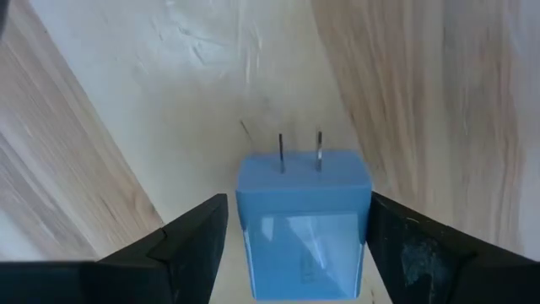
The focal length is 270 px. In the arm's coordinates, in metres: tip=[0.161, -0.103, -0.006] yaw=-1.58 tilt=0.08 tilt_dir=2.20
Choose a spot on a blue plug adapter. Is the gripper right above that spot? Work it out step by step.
Blue plug adapter: at (301, 221)
Spot straight below the gripper: (297, 202)
Gap right in the image ≈ 0.002 m
Gap up in the image ≈ 0.002 m
Image right, in the arm's axes = (cos(yaw), sin(yaw)) = (cos(-1.58), sin(-1.58)) = (-0.009, -1.000)
Image up, in the arm's axes = (-sin(yaw), cos(yaw)) = (1.000, -0.009)
Move = gap right * image right + gap up * image up = 0.002 * (-0.009, -1.000) + 0.002 * (1.000, -0.009) = (0.002, -0.002) m
Goal = tip + move = (0.161, -0.103) + (0.002, -0.002) = (0.163, -0.105) m
Distance to move = sqrt(0.002^2 + (-0.002)^2) = 0.003 m
Lined up (within 0.02 m)? 0.003 < 0.02, so yes
